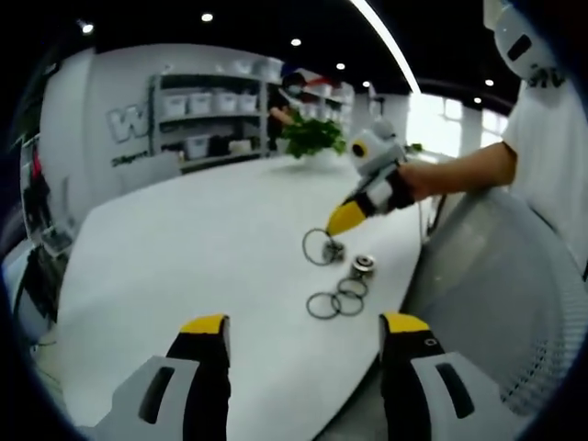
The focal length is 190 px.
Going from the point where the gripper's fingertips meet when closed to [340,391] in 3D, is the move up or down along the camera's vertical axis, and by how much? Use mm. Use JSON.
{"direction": "down", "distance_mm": 101}

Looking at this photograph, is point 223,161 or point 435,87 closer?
point 223,161

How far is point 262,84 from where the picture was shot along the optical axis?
6.739 ft

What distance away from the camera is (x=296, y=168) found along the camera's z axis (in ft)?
3.448

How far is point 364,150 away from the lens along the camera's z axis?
258mm

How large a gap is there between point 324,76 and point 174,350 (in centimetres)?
473.9

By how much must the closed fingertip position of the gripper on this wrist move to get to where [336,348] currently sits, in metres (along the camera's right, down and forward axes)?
(0.037, 0.076, 0.068)

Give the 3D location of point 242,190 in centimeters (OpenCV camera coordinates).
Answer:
(-20.9, -12.9, 67.7)

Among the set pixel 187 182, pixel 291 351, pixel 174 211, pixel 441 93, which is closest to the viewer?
pixel 291 351

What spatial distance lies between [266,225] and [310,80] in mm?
4069

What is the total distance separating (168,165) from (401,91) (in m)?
5.412

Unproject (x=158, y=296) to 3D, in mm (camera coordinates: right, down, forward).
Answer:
(-215, 106, 227)

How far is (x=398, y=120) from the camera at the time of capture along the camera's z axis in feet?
13.418

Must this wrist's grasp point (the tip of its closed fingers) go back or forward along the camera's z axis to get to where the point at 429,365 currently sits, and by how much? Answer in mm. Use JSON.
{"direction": "back", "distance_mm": 66}

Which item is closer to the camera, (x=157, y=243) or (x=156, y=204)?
(x=157, y=243)

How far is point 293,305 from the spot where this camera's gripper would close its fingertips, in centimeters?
13.3

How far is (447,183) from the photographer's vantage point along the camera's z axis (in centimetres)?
24.7

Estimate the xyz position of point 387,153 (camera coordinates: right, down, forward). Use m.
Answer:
(0.120, -0.100, 0.238)

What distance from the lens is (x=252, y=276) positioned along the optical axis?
29.0cm

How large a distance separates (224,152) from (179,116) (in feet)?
2.718

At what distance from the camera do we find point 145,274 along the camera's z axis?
0.864 ft

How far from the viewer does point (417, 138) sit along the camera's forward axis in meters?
3.934

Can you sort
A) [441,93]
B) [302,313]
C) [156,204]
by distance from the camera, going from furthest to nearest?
[441,93], [156,204], [302,313]

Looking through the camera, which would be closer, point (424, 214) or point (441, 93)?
point (424, 214)

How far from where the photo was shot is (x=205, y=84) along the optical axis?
182.0 cm

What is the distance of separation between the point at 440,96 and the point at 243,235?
5.544 metres

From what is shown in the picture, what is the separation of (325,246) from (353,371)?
0.210 m
